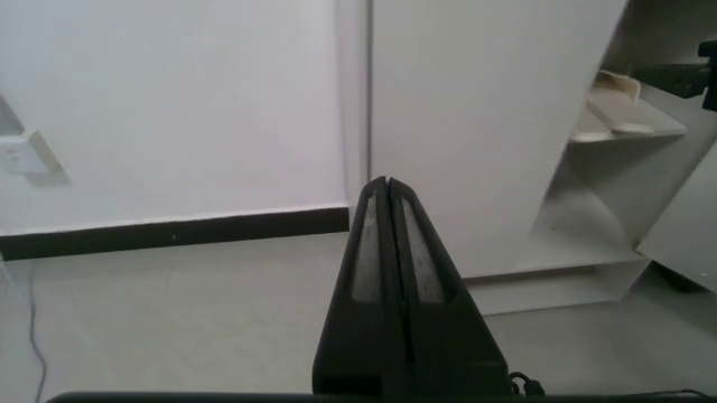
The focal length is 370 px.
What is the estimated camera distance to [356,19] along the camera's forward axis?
10.95 inches

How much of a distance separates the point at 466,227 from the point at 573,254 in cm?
22.6

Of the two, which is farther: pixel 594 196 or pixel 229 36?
pixel 594 196

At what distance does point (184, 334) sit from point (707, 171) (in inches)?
30.05

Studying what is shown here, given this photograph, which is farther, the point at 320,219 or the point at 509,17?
the point at 320,219

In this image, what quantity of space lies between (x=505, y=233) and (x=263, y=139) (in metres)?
0.39

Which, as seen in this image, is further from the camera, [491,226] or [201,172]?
[201,172]

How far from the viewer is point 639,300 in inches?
25.51

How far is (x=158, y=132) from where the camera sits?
56.4 cm

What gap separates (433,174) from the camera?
39.0 cm

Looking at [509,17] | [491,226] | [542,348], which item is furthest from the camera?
[542,348]

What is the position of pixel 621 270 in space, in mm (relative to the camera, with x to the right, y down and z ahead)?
(446, 109, 610)

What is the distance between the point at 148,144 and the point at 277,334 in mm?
366

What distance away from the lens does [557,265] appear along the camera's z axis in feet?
1.79

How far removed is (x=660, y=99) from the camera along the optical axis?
49.6 centimetres

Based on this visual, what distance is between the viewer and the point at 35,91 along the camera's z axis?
50.6 centimetres

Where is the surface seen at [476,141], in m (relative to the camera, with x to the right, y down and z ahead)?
(0.121, -0.066, 0.370)

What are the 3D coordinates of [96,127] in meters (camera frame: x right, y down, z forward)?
(-0.395, -0.120, 0.546)

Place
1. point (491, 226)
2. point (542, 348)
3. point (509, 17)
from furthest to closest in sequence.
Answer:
point (542, 348) → point (491, 226) → point (509, 17)

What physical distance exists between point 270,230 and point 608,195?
0.60 metres

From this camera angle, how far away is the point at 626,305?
642 mm

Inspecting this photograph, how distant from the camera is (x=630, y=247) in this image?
0.56 meters

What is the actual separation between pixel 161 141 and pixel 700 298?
0.97 meters
